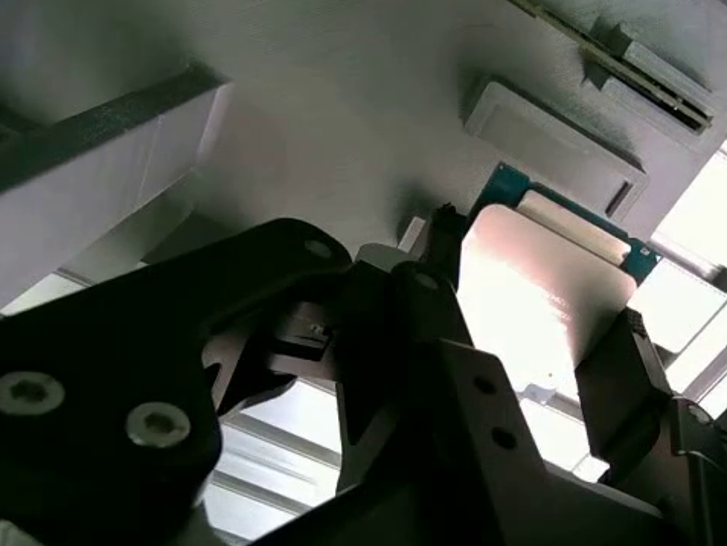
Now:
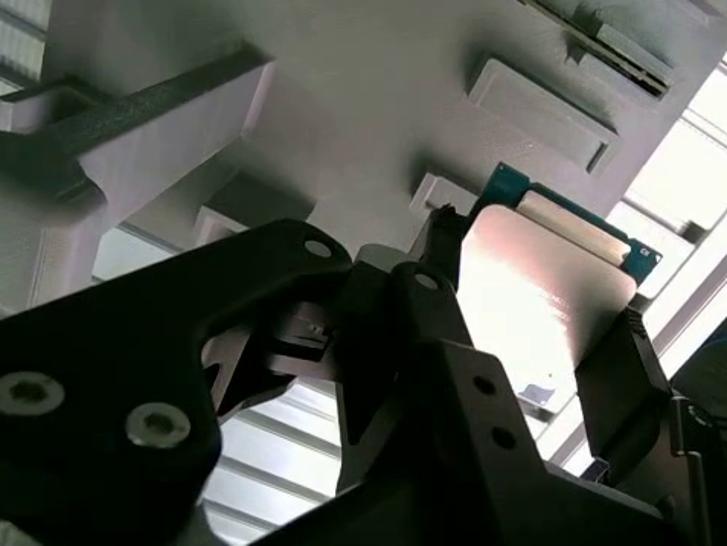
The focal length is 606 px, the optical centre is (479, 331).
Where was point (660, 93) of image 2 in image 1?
[700, 126]
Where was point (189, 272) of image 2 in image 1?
on the gripper
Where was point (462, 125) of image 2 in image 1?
[457, 159]
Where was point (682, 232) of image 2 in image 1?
[711, 277]
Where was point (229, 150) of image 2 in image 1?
[180, 186]
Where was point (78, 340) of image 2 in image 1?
on the gripper
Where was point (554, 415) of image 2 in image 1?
hidden
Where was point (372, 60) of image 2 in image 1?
[349, 81]
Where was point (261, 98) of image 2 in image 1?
[216, 126]
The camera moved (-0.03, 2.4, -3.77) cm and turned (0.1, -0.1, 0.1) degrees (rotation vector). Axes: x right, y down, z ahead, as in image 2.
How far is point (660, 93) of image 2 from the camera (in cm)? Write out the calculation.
Match in image 1: (700, 126)
Lens distortion: small
With the camera's turn undone = (700, 126) rotated by (-0.1, 0.1, -0.1) degrees = (701, 127)
Disparity in x = 701 - 660 = 41 px
Pixels from centre = 701 - 479 = 222 px
Depth = (focal length * move right - pixels from centre * move ahead) / disparity = (606 * (-0.03) - 222 * (-3.77)) / 41 = (-18.18 - (-836.94)) / 41 = 818.76 / 41 = 20.0 cm
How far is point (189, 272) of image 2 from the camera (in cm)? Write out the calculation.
Match in image 1: it moves with the camera, so can't triangulate
Depth by eye: about 8.9 cm
